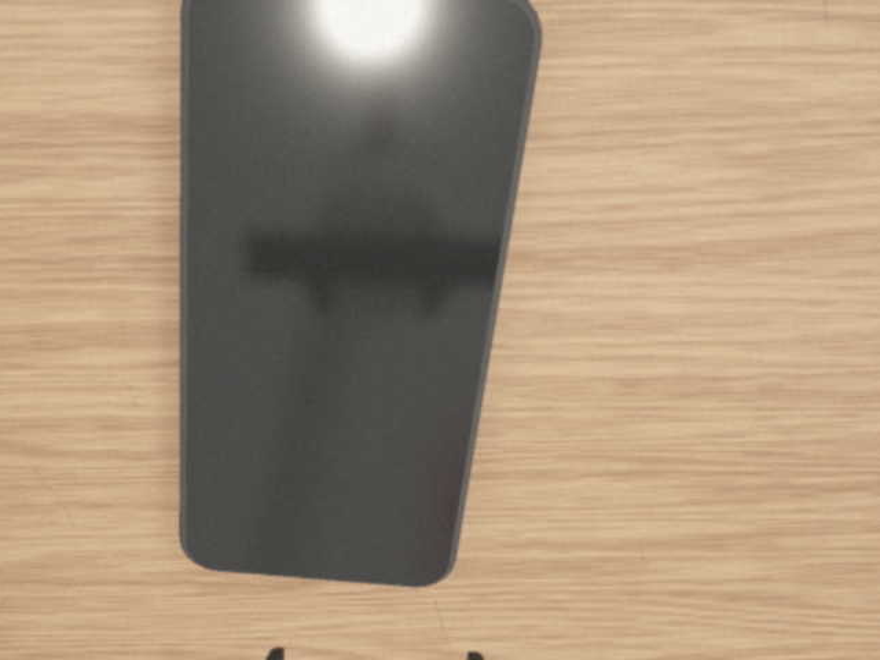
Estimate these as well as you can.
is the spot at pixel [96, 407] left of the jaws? Yes.
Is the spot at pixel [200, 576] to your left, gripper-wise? Yes.
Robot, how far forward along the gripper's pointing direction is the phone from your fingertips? 2.9 in.
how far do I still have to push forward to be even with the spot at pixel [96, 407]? 3.2 in.
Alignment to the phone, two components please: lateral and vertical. Left: 0.3 in / up: 1.5 in.
